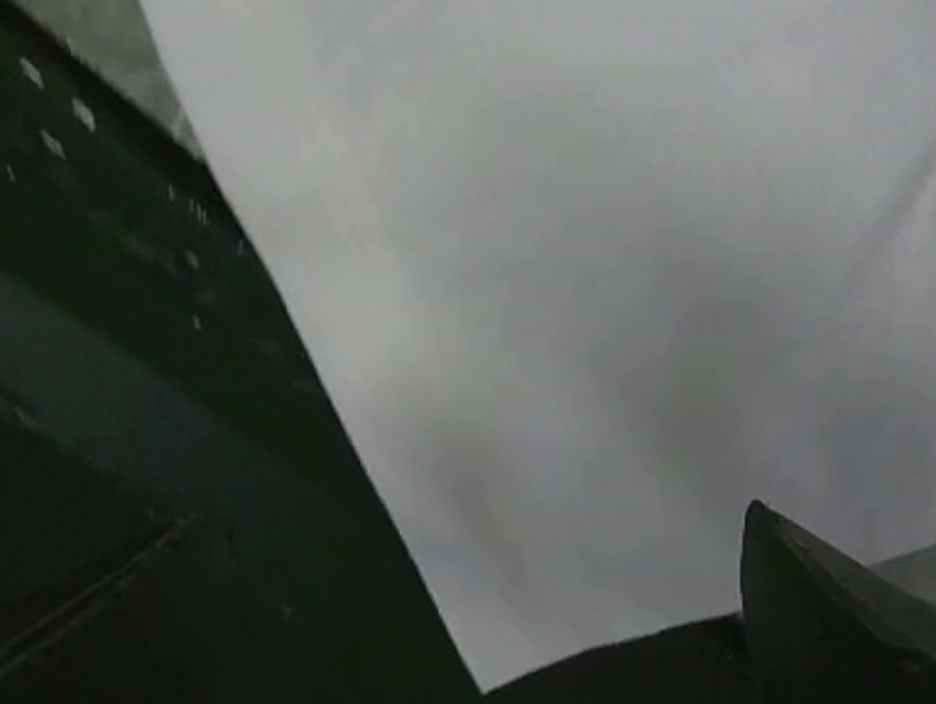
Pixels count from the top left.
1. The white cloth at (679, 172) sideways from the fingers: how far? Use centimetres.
3.4 cm right
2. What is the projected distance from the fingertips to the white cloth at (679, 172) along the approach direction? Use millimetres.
63 mm
